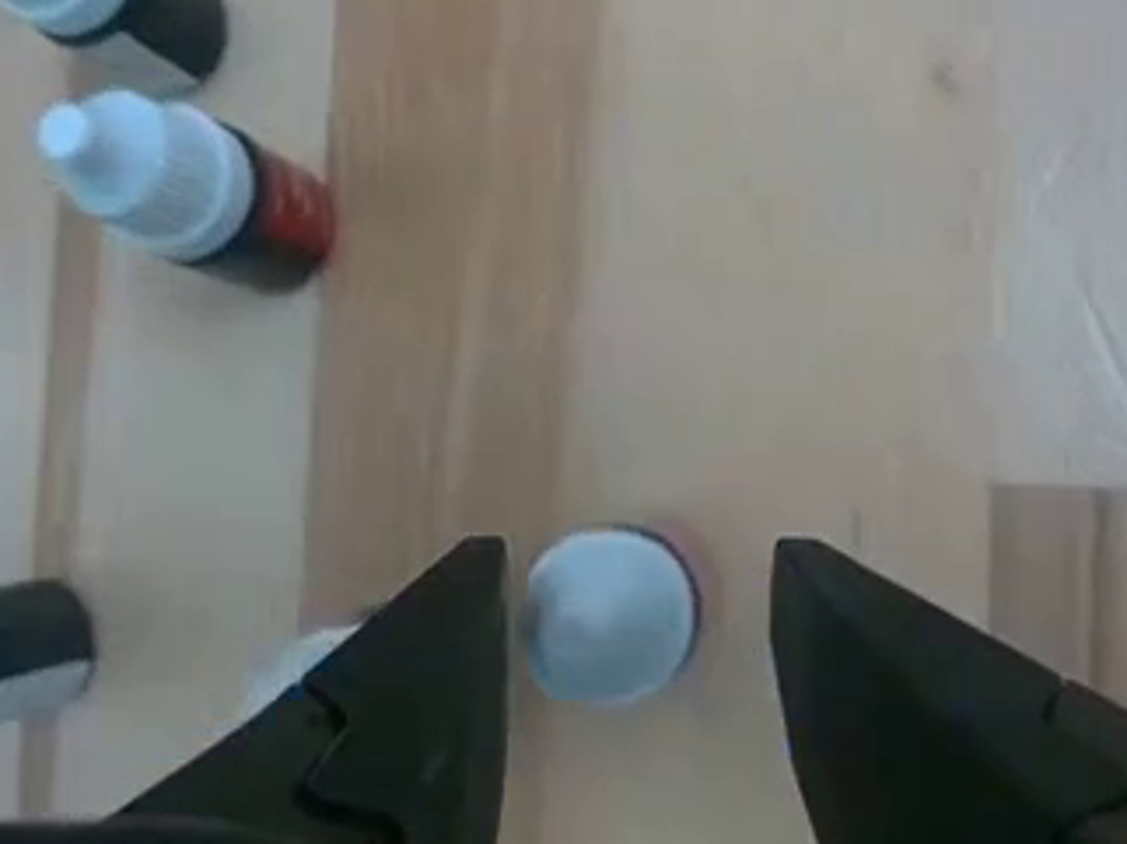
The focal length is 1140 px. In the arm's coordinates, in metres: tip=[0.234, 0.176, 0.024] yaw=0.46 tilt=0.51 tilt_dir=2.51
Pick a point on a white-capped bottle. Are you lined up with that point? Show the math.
White-capped bottle: pixel (607, 611)
Spot straight below the gripper: (653, 571)
Error right in the picture ≈ -0.004 m
Error up in the picture ≈ -0.004 m
Picture right, in the arm's axes = (cos(yaw), sin(yaw)) = (cos(0.46), sin(0.46)) = (0.896, 0.444)
Picture up, in the arm's axes = (-sin(yaw), cos(yaw)) = (-0.444, 0.896)
Move = error right * picture right + error up * picture up = -0.004 * (0.896, 0.444) + (-0.004) * (-0.444, 0.896) = (-0.002, -0.005) m
New position = tip + move = (0.234, 0.176) + (-0.002, -0.005) = (0.232, 0.171) m
Distance to move = sqrt((-0.002)^2 + (-0.005)^2) = 0.005 m
Lined up (within 0.02 m)? 0.005 < 0.02, so yes
